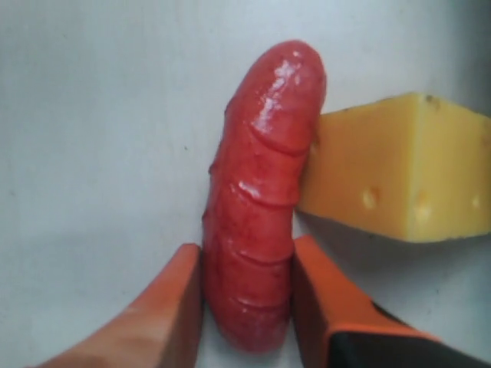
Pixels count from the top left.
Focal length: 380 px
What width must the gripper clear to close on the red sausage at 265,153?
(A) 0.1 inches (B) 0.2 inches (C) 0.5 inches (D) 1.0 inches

D

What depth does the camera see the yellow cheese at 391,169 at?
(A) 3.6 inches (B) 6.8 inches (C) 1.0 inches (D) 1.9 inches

A

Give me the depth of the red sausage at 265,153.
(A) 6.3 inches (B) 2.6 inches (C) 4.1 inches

C

